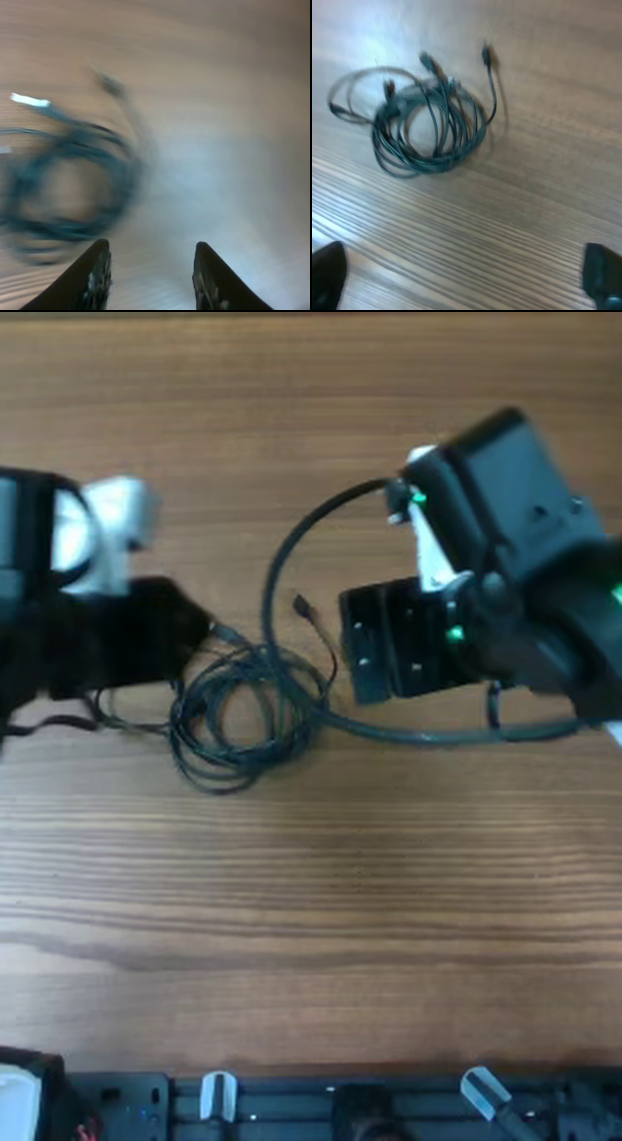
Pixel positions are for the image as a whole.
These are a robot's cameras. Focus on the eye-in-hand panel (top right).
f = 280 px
**Please report the distance between the lens and the spot at (372, 154). Report lengths in cm.**
37.4 centimetres.

**What depth does the camera see the spot at (508, 280) at (cm)?**
33.9 centimetres.

**Give the depth of the spot at (374, 295) relative to the camera. Report lengths in cm.**
37.8 centimetres.

